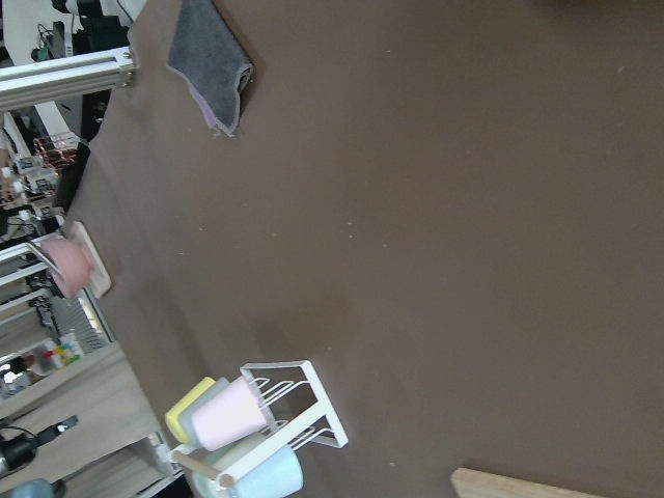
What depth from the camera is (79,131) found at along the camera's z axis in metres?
0.985

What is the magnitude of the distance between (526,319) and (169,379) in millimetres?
1218

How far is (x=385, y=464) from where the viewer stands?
0.627 metres

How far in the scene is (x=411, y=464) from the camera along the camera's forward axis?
1.900 feet

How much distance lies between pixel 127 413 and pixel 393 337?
81.54 inches

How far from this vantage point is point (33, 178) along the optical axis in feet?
4.412

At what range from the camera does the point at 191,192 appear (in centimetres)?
73.9

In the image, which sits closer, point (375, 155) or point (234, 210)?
point (375, 155)

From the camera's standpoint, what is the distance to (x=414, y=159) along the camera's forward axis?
38.8 cm

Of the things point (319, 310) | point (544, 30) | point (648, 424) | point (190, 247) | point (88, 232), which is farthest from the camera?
point (88, 232)

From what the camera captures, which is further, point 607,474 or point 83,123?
point 83,123

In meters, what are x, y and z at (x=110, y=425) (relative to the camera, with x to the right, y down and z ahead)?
(-1.001, 0.802, 2.153)

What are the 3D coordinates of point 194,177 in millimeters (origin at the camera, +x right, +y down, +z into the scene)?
(-206, -103, 712)

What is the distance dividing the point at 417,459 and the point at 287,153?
1.260 feet

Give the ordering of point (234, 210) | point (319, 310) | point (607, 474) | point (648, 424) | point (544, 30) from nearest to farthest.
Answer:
point (544, 30)
point (648, 424)
point (607, 474)
point (319, 310)
point (234, 210)

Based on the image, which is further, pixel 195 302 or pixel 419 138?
pixel 195 302

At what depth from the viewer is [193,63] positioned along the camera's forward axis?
55.9 cm

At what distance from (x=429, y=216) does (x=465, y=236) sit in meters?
0.036

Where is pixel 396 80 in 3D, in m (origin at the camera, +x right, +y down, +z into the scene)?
(0.049, -0.129, 0.370)

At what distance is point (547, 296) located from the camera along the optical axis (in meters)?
0.348

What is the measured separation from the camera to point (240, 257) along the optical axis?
27.81 inches

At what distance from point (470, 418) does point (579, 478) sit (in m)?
0.103

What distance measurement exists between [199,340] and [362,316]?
58.3 centimetres
